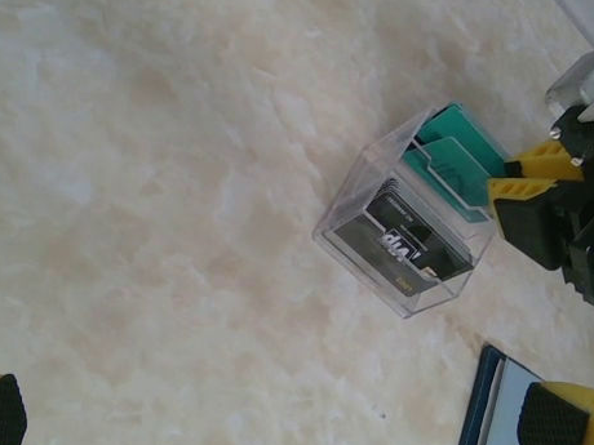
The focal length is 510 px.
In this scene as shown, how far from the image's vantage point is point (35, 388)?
0.868 ft

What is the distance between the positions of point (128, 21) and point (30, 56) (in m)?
0.069

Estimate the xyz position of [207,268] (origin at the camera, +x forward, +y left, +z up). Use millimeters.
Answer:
(328, 58, -30)

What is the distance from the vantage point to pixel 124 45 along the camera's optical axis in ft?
1.068

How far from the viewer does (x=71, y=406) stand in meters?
0.272

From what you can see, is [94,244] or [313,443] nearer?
[94,244]

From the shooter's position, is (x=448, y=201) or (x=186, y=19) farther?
(x=448, y=201)

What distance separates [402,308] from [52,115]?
0.285 meters

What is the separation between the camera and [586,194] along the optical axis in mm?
281

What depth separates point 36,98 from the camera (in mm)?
291

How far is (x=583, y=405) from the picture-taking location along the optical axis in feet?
0.268

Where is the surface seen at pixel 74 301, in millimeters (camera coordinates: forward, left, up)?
(283, 127, -45)

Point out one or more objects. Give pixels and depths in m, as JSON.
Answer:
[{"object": "teal cards", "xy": [459, 156], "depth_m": 0.381}]

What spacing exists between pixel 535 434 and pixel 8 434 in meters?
0.094

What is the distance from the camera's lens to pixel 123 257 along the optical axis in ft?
0.989

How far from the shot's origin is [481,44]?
52.3 centimetres

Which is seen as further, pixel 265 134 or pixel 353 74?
pixel 353 74

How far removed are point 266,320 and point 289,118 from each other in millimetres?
151
